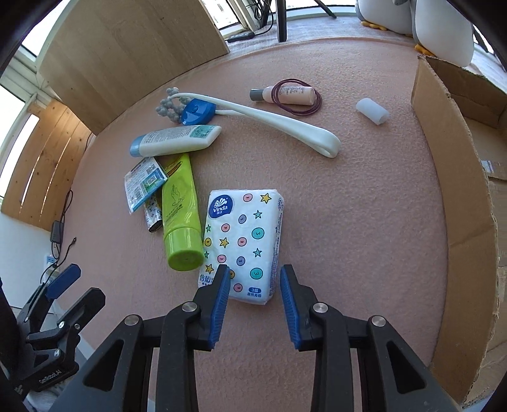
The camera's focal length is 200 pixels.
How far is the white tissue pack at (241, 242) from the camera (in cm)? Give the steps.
True size ≈ 7.4 cm
Opposite edges: (235, 298), (248, 190)
Apparent size = √((248 - 235)² + (298 - 190)²) = 109 px
Depth = focal length × true size / apparent size = 200 × 7.4 / 109 = 13.6 cm
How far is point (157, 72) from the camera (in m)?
0.315
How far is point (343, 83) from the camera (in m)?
0.165
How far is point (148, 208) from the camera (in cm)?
20.1
